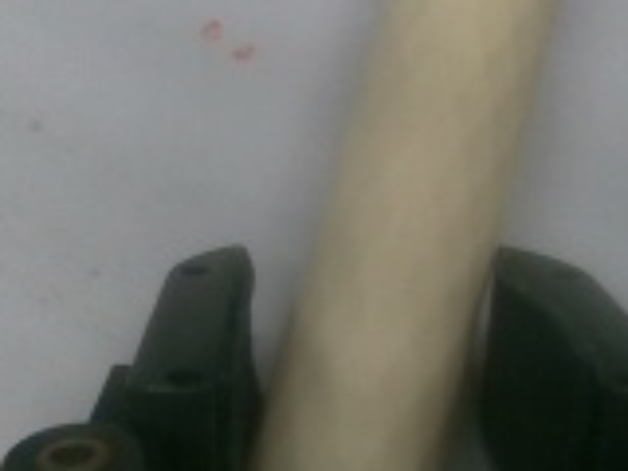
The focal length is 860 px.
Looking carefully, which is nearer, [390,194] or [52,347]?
[390,194]

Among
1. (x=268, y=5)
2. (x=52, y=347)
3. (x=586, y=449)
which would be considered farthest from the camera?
(x=268, y=5)

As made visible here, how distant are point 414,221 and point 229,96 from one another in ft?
0.156

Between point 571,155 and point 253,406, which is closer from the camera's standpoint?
point 253,406

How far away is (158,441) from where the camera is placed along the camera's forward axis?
0.071 m

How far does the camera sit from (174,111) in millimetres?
125

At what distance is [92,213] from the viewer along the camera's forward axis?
4.65 inches

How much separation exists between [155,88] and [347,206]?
0.156 feet

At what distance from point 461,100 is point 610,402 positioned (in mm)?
37

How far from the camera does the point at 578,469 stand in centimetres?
7.4

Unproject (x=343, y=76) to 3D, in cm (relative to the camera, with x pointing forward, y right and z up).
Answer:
(12.8, 0.4, 2.3)

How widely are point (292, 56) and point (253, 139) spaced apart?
1.5 centimetres

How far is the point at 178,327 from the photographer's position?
80mm

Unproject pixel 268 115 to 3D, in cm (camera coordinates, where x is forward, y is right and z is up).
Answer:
(12.5, -0.7, 1.7)

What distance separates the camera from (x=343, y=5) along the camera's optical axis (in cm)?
13.3

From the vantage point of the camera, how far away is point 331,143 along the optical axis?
0.123 metres

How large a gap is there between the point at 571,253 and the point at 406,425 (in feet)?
0.151

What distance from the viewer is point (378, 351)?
0.085 m

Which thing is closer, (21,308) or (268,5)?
(21,308)

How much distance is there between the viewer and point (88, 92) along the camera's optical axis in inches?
4.95

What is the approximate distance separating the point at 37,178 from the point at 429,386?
2.58 inches

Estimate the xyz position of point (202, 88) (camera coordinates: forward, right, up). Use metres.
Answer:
(0.127, -0.016, 0.021)

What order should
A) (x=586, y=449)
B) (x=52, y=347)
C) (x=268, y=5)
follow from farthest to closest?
(x=268, y=5) > (x=52, y=347) > (x=586, y=449)
